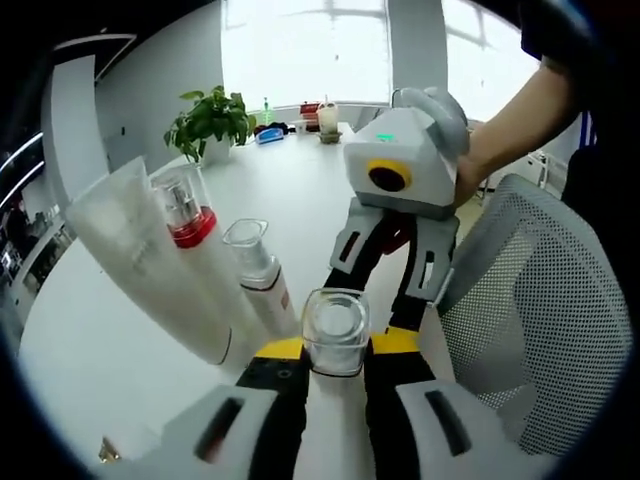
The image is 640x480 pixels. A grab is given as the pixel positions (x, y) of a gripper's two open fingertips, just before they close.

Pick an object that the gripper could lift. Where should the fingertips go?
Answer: [[231, 296], [276, 239]]

